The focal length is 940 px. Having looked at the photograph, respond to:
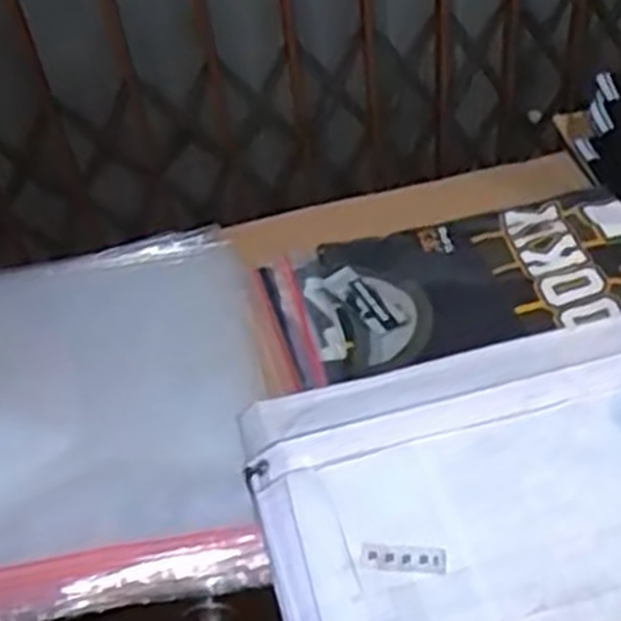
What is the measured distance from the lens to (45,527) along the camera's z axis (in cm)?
81.3

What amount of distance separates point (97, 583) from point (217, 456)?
0.518 ft

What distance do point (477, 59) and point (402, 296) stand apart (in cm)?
118.4

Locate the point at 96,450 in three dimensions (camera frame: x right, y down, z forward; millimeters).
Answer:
(-199, 130, 881)

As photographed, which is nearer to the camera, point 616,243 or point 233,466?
point 233,466

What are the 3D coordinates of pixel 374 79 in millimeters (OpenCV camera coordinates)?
(135, -485, 1955)

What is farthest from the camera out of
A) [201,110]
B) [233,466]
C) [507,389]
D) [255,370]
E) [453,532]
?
[201,110]

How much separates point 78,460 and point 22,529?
0.084m

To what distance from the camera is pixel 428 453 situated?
0.733m

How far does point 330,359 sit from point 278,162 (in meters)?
1.143

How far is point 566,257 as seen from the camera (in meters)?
0.975

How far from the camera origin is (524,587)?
656 millimetres

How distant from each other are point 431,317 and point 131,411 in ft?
1.009

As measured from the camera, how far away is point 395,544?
0.679 metres

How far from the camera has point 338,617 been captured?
64.3 centimetres

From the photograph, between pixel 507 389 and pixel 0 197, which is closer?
pixel 507 389

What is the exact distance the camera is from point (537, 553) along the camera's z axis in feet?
2.217

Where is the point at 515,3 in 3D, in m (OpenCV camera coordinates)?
(0.425, -0.638, 1.926)

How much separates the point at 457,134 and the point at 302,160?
0.364 metres

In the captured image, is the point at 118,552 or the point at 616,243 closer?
the point at 118,552

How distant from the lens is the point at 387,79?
1972 mm

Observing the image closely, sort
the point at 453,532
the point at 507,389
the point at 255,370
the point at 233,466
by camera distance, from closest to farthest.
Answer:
the point at 453,532, the point at 507,389, the point at 233,466, the point at 255,370

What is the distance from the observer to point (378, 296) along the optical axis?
961 mm
